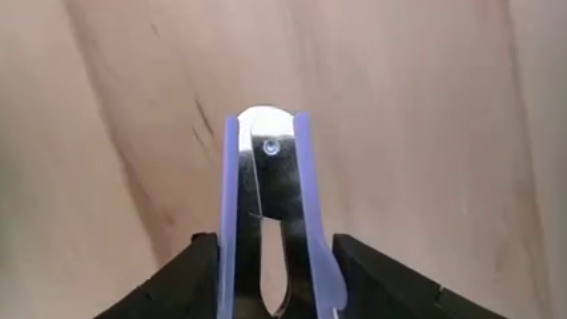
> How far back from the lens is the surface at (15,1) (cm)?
12.8 centimeters
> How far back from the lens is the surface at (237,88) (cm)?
14.3 centimeters
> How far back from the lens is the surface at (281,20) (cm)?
14.3 centimeters
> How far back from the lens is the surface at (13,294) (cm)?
13.9 centimeters
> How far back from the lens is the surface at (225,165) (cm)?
10.4 centimeters
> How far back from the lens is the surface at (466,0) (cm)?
15.2 centimeters
